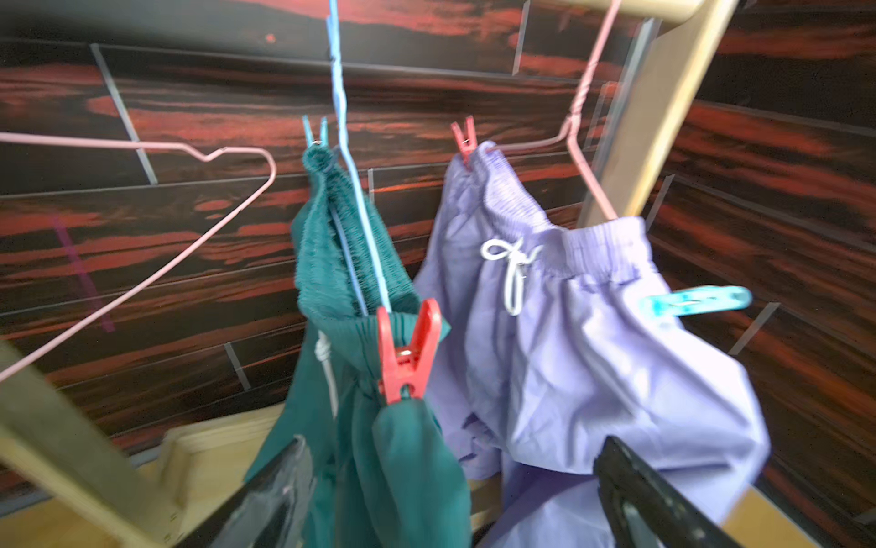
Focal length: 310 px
- Could you work out how far sideways the hand has to go to line up with the blue clothespin at pixel (704, 299)?
- The lateral shift required before the jaws line up with the blue clothespin at pixel (704, 299) is 6.1 inches to the right.
- how to center the jaws on the red clothespin at pixel (466, 145)? left or right, up or down, how much
- In the wrist camera view, aligning the jaws with the red clothespin at pixel (466, 145) takes a move of 0.9 inches to the right and 2.1 inches up.
- Along the approach axis only, how far from the fingertips to the blue clothespin at pixel (704, 299)?
- The gripper's remaining advance to be level with the blue clothespin at pixel (704, 299) is 3.9 inches.
- Estimate depth: the red clothespin at pixel (466, 145).
- The red clothespin at pixel (466, 145) appears at a camera distance of 14.5 inches.
